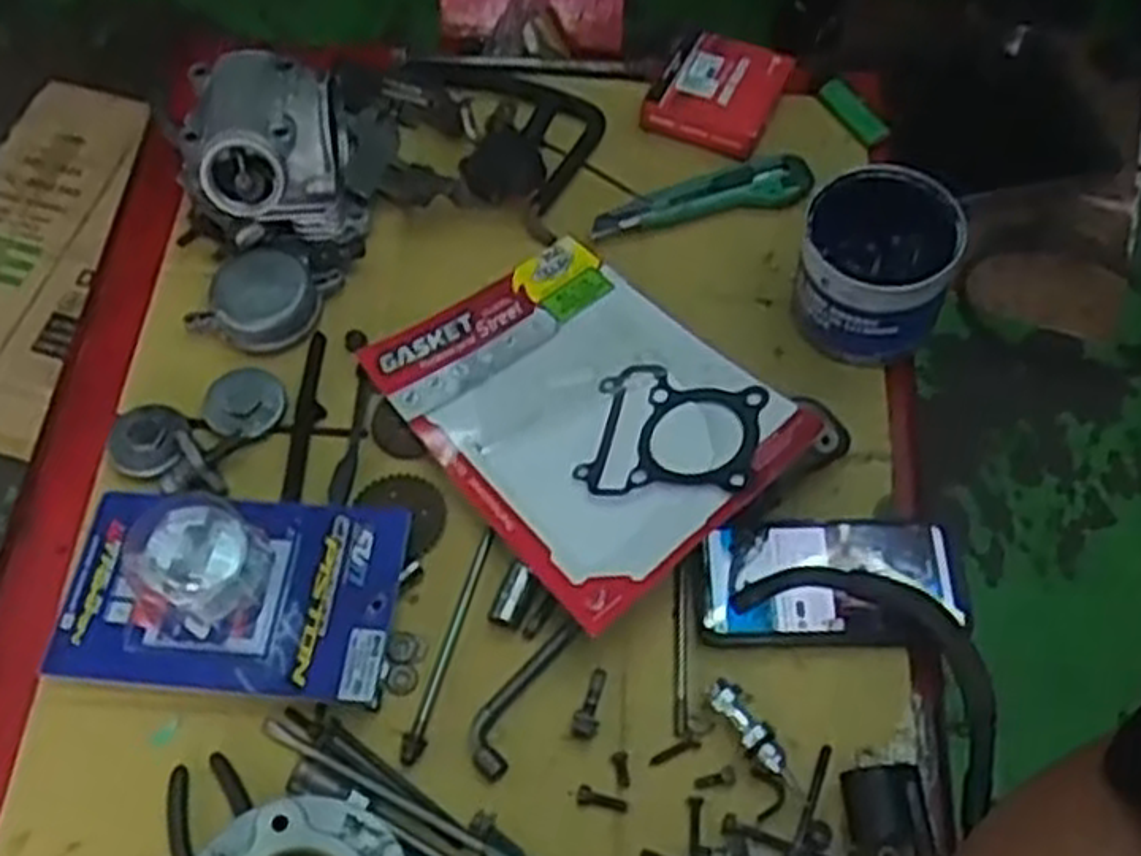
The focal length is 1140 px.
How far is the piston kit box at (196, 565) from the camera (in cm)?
67.9
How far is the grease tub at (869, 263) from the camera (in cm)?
76.6
